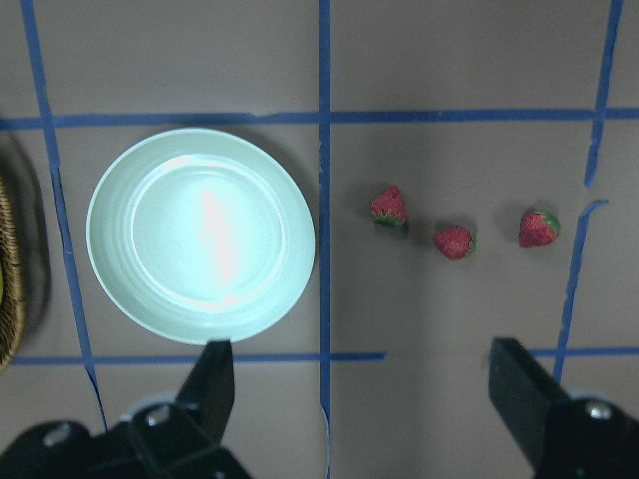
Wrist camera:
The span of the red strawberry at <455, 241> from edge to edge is 3cm.
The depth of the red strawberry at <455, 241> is 40cm.
